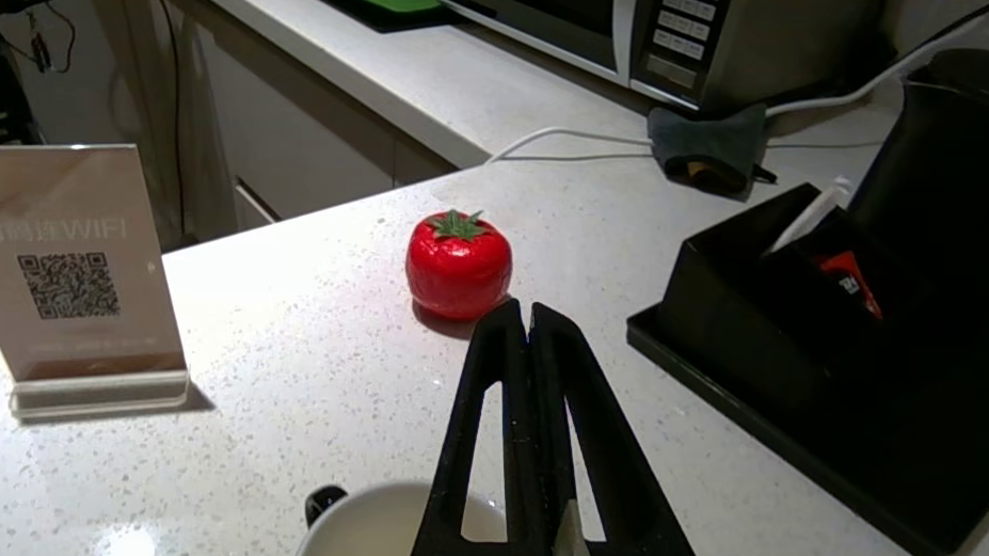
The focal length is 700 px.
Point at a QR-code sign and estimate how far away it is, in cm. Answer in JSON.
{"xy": [68, 281], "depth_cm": 38.3}
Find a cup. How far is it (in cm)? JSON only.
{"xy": [353, 553], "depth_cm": 28.4}
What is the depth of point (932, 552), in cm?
38.4
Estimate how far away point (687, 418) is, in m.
0.461
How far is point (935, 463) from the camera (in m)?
0.438
